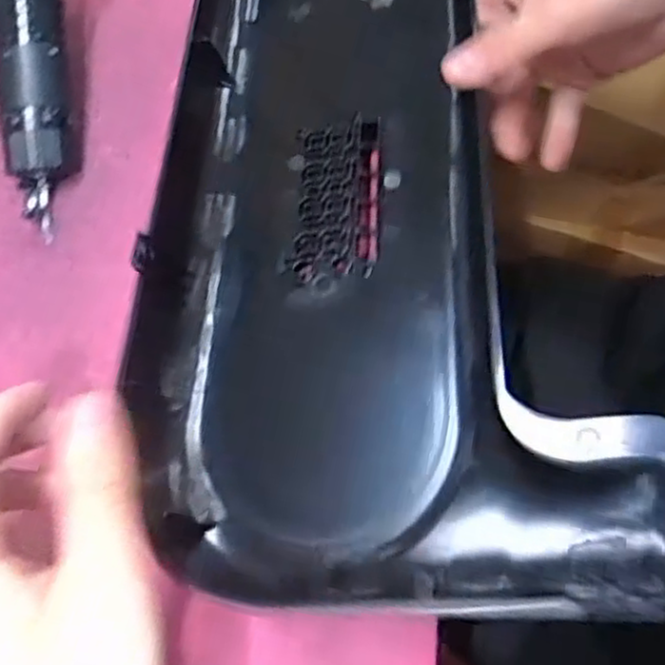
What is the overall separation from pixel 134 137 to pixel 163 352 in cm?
12.3

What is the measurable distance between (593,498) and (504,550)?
0.112 ft

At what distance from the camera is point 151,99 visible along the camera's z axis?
38.3 cm

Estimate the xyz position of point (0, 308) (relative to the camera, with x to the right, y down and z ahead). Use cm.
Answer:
(-15.3, -1.4, 35.4)

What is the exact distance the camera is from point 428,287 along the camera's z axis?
12.33 inches

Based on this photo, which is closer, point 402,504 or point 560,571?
point 560,571

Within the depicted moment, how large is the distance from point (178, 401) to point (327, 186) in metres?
0.115

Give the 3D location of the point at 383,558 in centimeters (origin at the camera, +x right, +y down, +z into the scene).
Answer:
(1.9, 7.6, 27.4)

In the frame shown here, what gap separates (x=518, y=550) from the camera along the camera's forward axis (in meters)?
0.257

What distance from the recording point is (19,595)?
0.719ft

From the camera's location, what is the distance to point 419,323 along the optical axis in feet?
1.020

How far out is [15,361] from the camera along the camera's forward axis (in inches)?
13.54

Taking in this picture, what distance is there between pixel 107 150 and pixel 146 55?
0.205 ft

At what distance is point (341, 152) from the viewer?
0.343 meters

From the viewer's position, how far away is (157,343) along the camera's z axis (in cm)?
33.4

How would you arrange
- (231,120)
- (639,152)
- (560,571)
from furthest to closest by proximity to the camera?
(639,152) → (231,120) → (560,571)

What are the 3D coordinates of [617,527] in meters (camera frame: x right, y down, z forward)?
(0.094, 0.061, 0.250)

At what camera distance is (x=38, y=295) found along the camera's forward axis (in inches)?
13.96

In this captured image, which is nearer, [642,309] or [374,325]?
[374,325]

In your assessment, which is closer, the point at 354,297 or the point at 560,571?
the point at 560,571

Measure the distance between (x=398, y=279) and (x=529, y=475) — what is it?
0.321 feet

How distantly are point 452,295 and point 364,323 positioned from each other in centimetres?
3.9

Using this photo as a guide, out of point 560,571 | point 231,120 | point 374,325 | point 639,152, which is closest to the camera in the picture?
point 560,571
